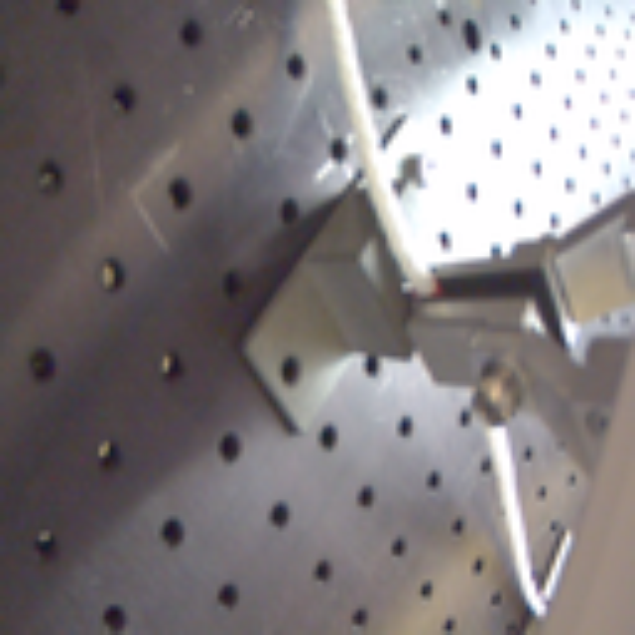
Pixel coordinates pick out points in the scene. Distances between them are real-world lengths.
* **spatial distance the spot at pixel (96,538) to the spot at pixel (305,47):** 4.8 inches
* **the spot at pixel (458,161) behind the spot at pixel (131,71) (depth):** 2.9 inches
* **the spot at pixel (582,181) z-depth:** 10.2 inches
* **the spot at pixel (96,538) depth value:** 4.8 inches
